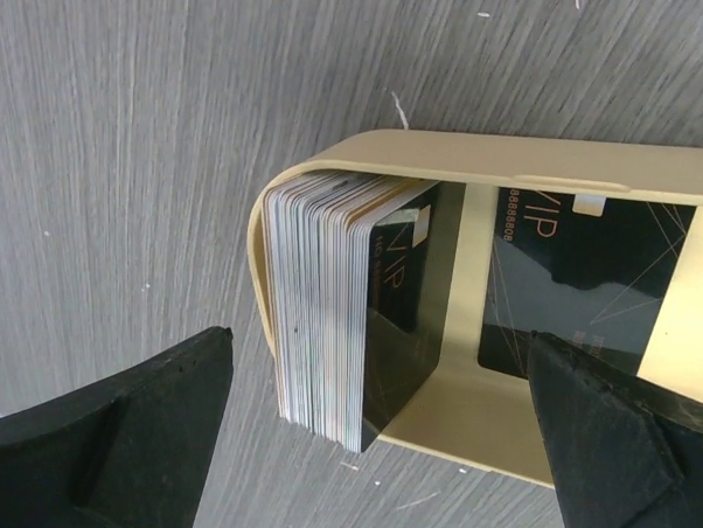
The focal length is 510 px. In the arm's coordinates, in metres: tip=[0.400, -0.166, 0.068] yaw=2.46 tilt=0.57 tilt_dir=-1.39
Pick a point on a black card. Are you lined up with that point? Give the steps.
Black card: pixel (582, 266)
Where the gripper would land: (379, 337)
Offset right in the picture ~ 0.049 m
Offset up in the picture ~ 0.014 m
Picture right, in the arm's axes = (cos(yaw), sin(yaw)) = (cos(2.46), sin(2.46)) = (-0.777, 0.630)
Picture up, in the arm's axes = (-sin(yaw), cos(yaw)) = (-0.630, -0.777)
Move = offset right * picture right + offset up * picture up = 0.049 * (-0.777, 0.630) + 0.014 * (-0.630, -0.777) = (-0.047, 0.020) m
New position = tip + move = (0.400, -0.166) + (-0.047, 0.020) = (0.353, -0.146) m
Length of the move = sqrt((-0.047)**2 + 0.020**2) = 0.051 m
Lined up (within 0.02 m)? 0.051 >= 0.02, so no
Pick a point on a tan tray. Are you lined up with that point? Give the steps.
Tan tray: pixel (465, 422)
Where the gripper would land: (379, 337)
Offset right in the picture ~ 0.022 m
Offset up in the picture ~ -0.046 m
Picture right, in the arm's axes = (cos(yaw), sin(yaw)) = (cos(2.46), sin(2.46)) = (-0.777, 0.630)
Picture up, in the arm's axes = (-sin(yaw), cos(yaw)) = (-0.630, -0.777)
Move = offset right * picture right + offset up * picture up = 0.022 * (-0.777, 0.630) + (-0.046) * (-0.630, -0.777) = (0.012, 0.050) m
New position = tip + move = (0.400, -0.166) + (0.012, 0.050) = (0.412, -0.116) m
Length of the move = sqrt(0.012**2 + 0.050**2) = 0.051 m
Lined up (within 0.02 m)? 0.051 >= 0.02, so no
